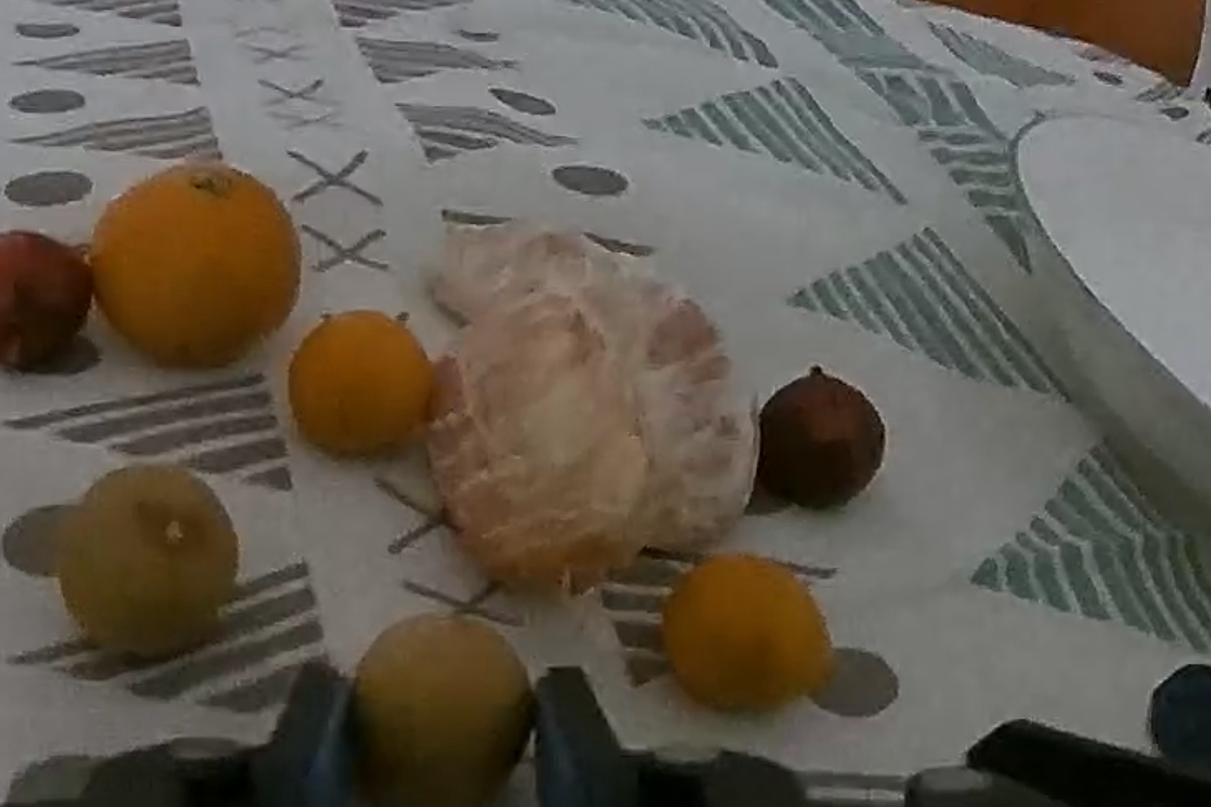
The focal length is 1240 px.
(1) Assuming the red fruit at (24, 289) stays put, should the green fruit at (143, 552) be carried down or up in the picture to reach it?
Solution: up
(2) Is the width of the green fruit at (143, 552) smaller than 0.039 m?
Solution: yes
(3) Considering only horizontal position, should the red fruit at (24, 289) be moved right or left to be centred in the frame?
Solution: right
